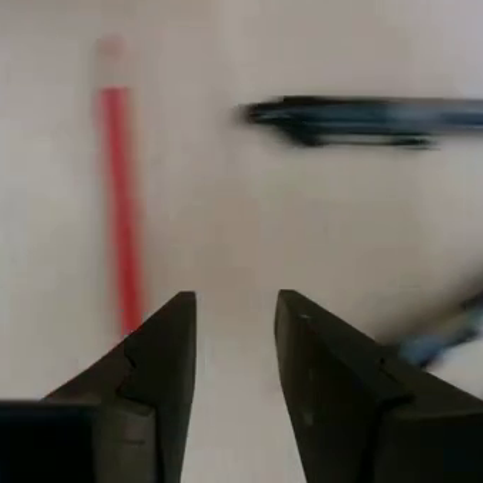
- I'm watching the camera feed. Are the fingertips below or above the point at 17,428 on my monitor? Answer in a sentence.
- The fingertips appear above the point at 17,428 in the image.
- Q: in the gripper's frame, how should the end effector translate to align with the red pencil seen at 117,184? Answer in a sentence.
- You point straight at the red pencil seen at 117,184 after moving 3.4 cm to the left and 2.1 cm up.
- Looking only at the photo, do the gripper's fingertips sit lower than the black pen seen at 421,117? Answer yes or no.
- Yes.
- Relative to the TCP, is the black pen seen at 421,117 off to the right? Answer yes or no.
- Yes.
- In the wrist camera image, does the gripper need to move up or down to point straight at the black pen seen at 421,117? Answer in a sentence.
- To be aimed dead at the black pen seen at 421,117, I should move in my camera view up.
